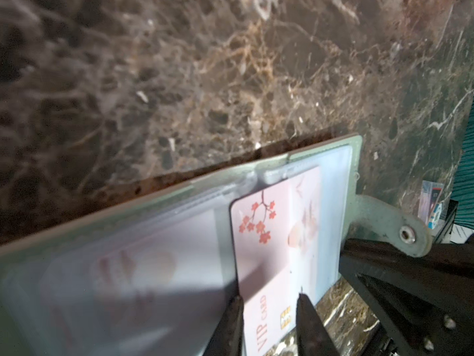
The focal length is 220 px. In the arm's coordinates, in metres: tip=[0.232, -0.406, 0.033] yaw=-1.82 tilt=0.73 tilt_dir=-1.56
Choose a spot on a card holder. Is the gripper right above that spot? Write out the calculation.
Card holder: pixel (383, 217)
Where the gripper would land: (253, 296)
Offset right in the image ≈ 0.087 m
Offset up in the image ≈ 0.015 m
Image right, in the arm's axes = (cos(yaw), sin(yaw)) = (cos(-1.82), sin(-1.82)) = (-0.247, -0.969)
Image up, in the arm's axes = (-sin(yaw), cos(yaw)) = (0.969, -0.247)
Move = offset right * image right + offset up * image up = 0.087 * (-0.247, -0.969) + 0.015 * (0.969, -0.247) = (-0.007, -0.088) m
Goal = tip + move = (0.232, -0.406) + (-0.007, -0.088) = (0.225, -0.494) m
Distance to move = sqrt((-0.007)^2 + (-0.088)^2) = 0.088 m
Lined up (within 0.02 m)? 0.088 >= 0.02, so no
